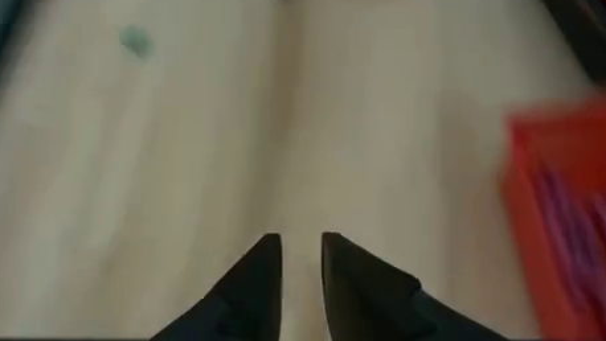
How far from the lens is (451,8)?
0.359 meters

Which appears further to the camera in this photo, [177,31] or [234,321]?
[177,31]

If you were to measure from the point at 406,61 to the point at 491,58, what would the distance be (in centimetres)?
6.3

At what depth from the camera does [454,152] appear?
1.010ft

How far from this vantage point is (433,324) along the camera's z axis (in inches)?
2.50

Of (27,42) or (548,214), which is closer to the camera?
(548,214)

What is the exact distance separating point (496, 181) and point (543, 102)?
0.073m

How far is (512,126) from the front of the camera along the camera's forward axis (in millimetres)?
276

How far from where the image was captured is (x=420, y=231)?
11.27 inches

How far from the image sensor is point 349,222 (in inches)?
11.45

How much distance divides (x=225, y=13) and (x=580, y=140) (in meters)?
0.285

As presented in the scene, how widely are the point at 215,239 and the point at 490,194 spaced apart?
0.187 meters

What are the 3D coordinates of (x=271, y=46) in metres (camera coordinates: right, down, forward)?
(-0.026, -0.101, 0.354)

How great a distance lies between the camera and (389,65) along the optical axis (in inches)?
13.38

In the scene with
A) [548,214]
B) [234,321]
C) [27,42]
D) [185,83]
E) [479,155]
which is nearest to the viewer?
[234,321]

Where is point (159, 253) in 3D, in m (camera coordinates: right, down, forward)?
(-0.099, 0.057, 0.288)

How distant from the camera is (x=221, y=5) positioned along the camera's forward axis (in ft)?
1.231

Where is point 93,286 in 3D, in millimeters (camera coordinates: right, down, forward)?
(-144, 79, 281)

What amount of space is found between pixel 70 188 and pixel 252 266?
283mm

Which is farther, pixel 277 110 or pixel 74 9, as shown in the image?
pixel 74 9

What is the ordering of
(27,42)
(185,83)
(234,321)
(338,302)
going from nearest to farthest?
1. (234,321)
2. (338,302)
3. (185,83)
4. (27,42)

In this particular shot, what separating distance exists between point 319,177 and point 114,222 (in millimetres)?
151

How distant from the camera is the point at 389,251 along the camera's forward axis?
28.2 cm
